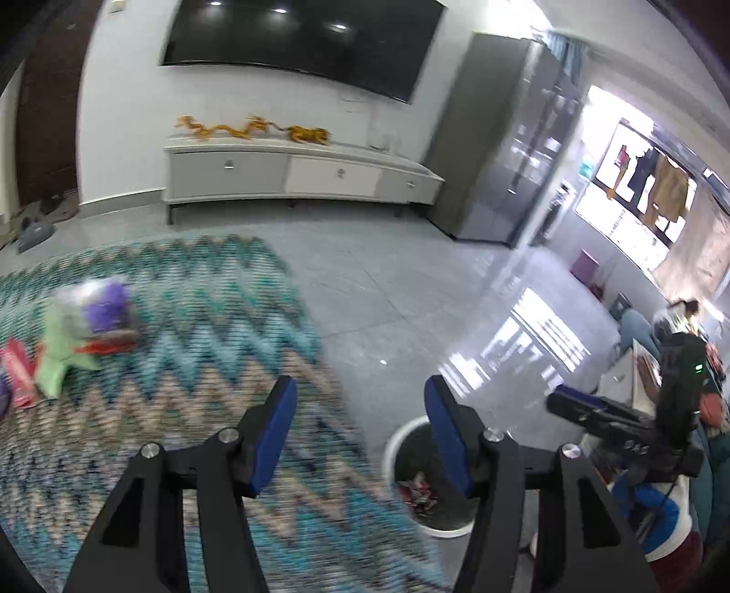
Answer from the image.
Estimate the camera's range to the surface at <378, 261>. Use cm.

142.4 cm

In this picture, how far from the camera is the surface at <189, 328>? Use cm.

25.4 cm

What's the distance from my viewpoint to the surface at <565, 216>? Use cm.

292.7 cm

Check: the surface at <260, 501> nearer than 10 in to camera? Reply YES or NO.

YES

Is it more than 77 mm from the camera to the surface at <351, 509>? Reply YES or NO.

YES

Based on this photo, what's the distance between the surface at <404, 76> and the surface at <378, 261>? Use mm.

1277 mm

